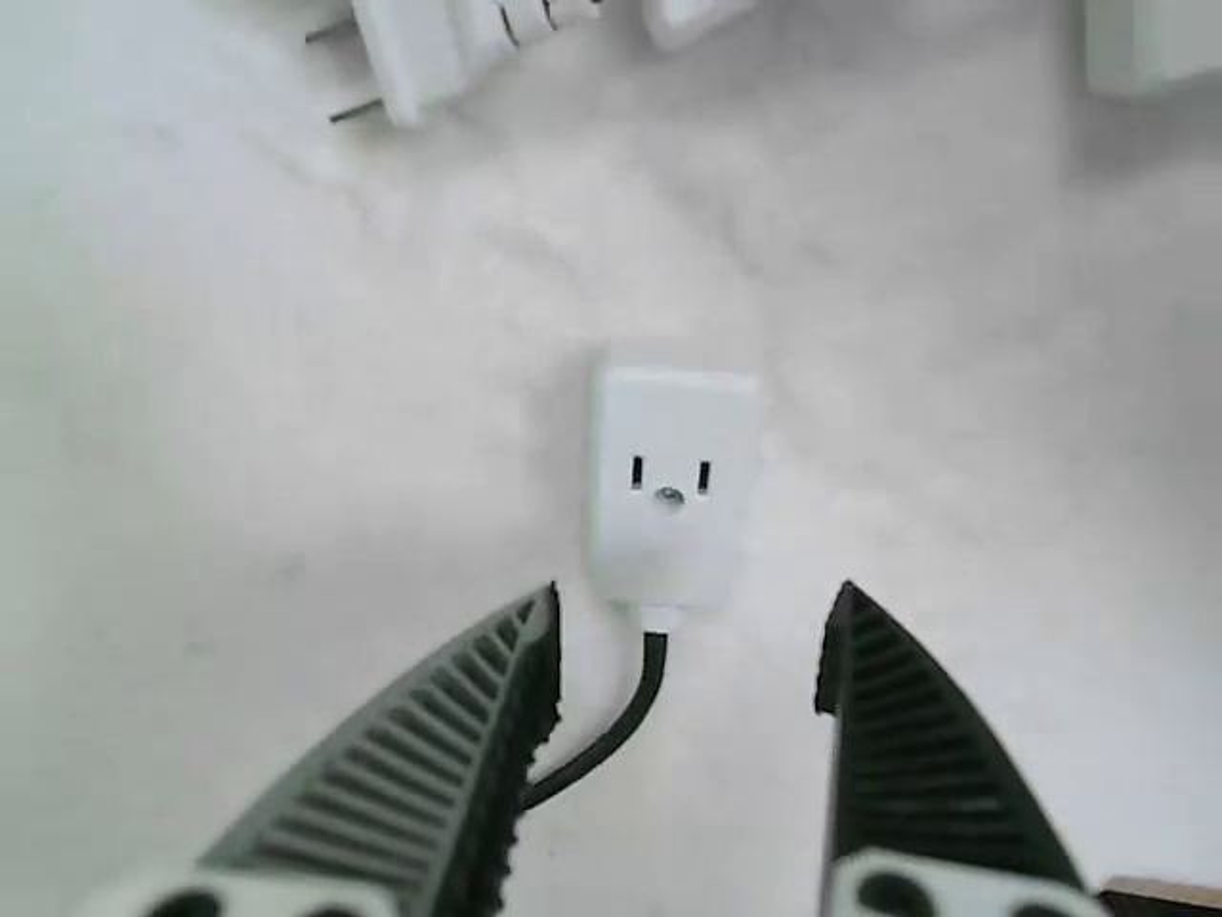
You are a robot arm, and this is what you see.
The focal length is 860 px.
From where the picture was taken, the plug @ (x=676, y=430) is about 6.3 inches away.
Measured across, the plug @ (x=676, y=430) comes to 1.2 inches.
